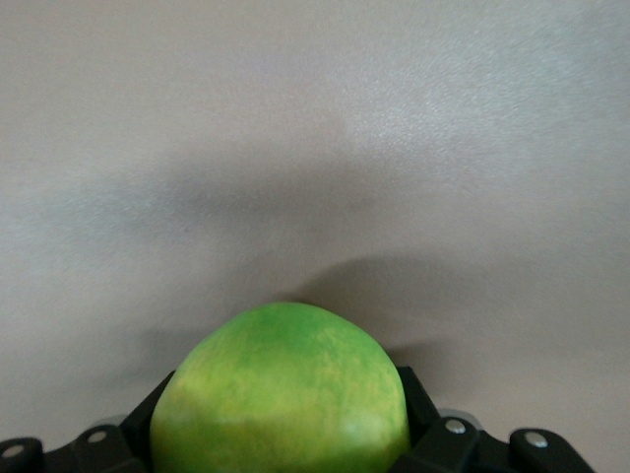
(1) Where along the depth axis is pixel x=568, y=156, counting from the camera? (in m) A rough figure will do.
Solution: 0.15 m.
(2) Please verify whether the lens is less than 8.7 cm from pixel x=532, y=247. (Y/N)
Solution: N
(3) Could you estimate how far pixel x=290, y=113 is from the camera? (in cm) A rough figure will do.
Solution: Depth: 15 cm.
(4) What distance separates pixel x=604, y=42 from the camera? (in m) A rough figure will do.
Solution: Its depth is about 0.14 m.
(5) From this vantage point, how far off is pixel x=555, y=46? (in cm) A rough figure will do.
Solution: About 14 cm from the camera.
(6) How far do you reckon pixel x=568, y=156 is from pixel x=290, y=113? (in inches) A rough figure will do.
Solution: ~4 in
